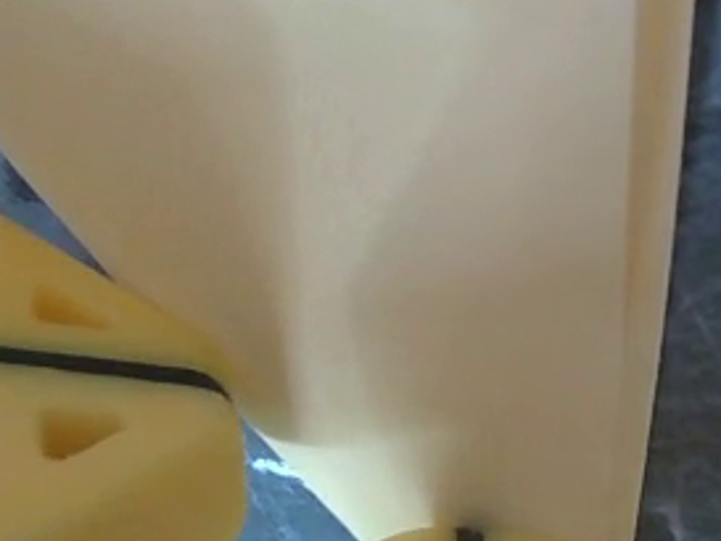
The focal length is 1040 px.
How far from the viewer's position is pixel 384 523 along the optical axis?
0.323 feet

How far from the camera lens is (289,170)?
84mm

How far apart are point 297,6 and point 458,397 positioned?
3.4cm

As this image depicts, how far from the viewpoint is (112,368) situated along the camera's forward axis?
8.1cm

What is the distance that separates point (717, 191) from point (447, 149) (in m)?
0.020

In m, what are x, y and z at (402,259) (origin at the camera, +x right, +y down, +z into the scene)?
(0.003, -0.001, 0.082)

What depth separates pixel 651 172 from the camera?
0.067 meters

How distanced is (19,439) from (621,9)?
1.89 inches

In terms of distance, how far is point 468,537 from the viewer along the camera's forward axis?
0.089 m

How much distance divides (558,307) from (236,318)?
3.2 cm

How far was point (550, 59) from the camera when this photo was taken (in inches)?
2.64

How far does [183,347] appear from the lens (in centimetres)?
8.6

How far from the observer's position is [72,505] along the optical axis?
0.226 feet

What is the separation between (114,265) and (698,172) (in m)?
0.060

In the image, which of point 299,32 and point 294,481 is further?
point 294,481

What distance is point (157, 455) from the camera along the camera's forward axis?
0.076 meters

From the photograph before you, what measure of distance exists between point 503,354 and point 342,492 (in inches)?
1.05

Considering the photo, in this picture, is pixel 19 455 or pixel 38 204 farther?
pixel 38 204

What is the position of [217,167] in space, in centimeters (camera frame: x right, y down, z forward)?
(-1.2, -0.9, 8.9)

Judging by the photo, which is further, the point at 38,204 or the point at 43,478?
the point at 38,204

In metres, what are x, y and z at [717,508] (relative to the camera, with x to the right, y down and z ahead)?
(0.027, 0.018, 0.077)
